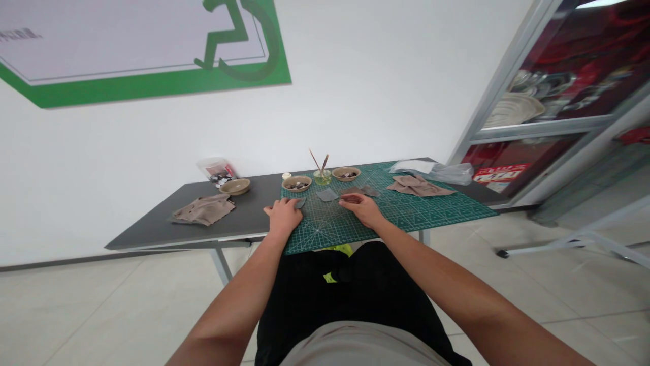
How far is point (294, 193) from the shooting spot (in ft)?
1.954

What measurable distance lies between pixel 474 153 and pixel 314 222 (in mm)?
1554

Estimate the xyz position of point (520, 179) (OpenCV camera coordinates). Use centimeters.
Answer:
(159.7, -4.9, 127.4)

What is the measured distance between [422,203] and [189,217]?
739mm

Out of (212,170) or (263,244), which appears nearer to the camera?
(263,244)

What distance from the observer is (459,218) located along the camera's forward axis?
1.403ft

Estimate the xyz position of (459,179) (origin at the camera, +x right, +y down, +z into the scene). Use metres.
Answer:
(0.468, -0.018, 0.540)

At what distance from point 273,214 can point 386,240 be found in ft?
0.968

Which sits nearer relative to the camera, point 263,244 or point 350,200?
point 263,244

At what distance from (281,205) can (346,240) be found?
0.211 meters

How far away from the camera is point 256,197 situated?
25.83 inches

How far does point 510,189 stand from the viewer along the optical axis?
51.99 inches

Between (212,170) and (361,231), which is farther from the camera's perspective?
(212,170)

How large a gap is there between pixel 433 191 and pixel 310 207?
1.356ft

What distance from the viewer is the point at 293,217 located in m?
0.415

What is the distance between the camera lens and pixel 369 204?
1.354ft

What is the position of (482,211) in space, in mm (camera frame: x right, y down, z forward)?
(444, 101, 438)

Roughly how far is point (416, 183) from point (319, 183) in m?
0.347

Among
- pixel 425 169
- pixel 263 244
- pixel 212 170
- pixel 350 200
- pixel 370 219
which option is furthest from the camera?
pixel 212 170

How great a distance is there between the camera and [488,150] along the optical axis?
1.429 metres

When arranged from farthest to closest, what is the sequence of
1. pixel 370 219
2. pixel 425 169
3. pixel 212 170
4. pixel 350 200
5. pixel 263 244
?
pixel 212 170
pixel 425 169
pixel 350 200
pixel 370 219
pixel 263 244

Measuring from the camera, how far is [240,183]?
636mm

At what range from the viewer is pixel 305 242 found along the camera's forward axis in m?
0.413
